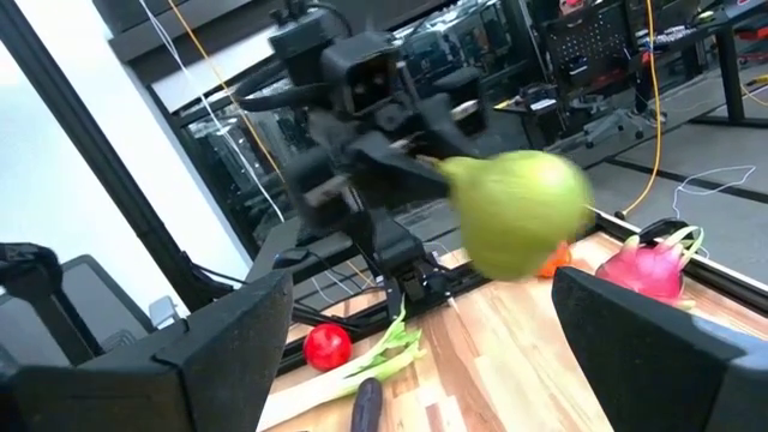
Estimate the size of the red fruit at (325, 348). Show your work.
Physical span ≈ 8.1 cm
Edges: (304, 348), (351, 348)
Apparent span = 351 − 304 = 47 px
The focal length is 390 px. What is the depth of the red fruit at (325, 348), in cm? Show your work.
Distance = focal length × physical span / apparent span = 390 × 8.1 / 47 = 67.2 cm
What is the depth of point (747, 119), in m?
2.680
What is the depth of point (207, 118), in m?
3.354
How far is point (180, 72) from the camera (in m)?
3.177
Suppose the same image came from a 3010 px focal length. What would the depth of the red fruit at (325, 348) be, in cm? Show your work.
Distance = focal length × physical span / apparent span = 3010 × 8.1 / 47 = 518.7 cm
